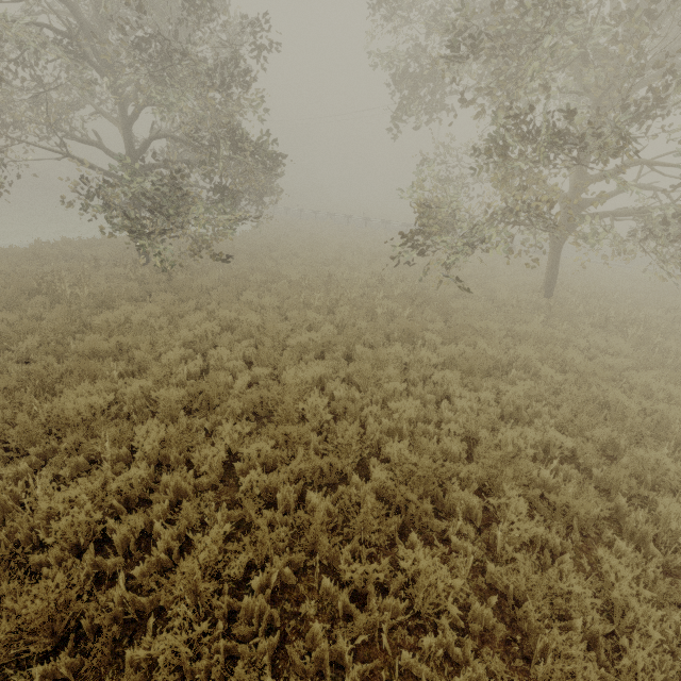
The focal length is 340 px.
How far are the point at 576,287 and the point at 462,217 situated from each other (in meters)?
5.85

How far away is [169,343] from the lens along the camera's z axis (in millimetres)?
8102

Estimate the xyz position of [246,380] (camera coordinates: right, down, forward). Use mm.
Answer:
(-1868, 791, 6754)

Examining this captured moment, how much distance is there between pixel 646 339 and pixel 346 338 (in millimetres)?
8492

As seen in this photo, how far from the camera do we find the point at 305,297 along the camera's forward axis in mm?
10852

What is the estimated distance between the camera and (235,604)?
3.42 meters

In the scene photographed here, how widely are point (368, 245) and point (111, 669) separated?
20.4 m

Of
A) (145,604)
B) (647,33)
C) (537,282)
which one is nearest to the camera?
(145,604)

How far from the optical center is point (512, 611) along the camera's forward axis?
11.6ft

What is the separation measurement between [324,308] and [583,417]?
23.0 ft

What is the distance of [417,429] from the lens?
5.70m

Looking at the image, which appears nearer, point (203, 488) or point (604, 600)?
point (604, 600)

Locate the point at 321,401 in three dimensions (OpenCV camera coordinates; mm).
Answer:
(-351, 1152, 6410)

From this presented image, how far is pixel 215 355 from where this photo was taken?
7316mm

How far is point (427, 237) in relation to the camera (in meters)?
9.55

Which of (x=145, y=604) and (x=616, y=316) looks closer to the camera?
(x=145, y=604)

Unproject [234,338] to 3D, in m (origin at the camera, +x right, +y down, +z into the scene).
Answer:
(-2.73, -0.04, 8.78)

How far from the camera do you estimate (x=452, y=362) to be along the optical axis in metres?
7.91

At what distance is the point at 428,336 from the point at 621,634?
6188 millimetres

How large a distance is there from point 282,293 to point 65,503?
821 centimetres

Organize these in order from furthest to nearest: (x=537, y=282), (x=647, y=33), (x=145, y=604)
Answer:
(x=537, y=282) → (x=647, y=33) → (x=145, y=604)

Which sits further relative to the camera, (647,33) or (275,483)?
(647,33)

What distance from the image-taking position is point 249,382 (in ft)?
23.8
